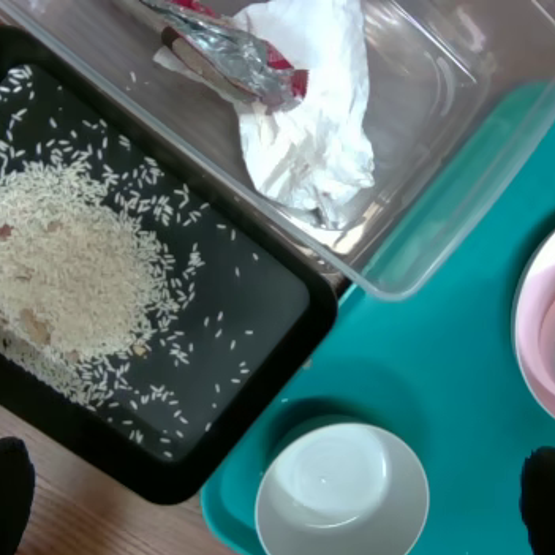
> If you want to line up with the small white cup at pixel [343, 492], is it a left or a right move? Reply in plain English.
To line up with the small white cup at pixel [343, 492], the gripper must shift right.
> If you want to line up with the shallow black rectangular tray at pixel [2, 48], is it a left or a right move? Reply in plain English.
To line up with the shallow black rectangular tray at pixel [2, 48], the gripper must shift left.
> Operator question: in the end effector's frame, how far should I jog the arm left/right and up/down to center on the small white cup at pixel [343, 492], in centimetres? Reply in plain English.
The alignment correction needed for the small white cup at pixel [343, 492] in the gripper's frame is 5 cm right and 24 cm down.
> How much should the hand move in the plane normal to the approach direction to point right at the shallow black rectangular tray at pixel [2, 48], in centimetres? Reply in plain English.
The in-plane displacement from the gripper axis to the shallow black rectangular tray at pixel [2, 48] amounts to 17 cm left and 7 cm up.
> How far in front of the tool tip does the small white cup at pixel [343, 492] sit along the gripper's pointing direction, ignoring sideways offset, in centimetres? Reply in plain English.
The approach depth from the fingertips to the small white cup at pixel [343, 492] is about 21 cm.
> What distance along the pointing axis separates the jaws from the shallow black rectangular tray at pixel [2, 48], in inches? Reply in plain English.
The forward offset of the shallow black rectangular tray at pixel [2, 48] from the gripper's fingertips along the gripper's pointing direction is 11 in.
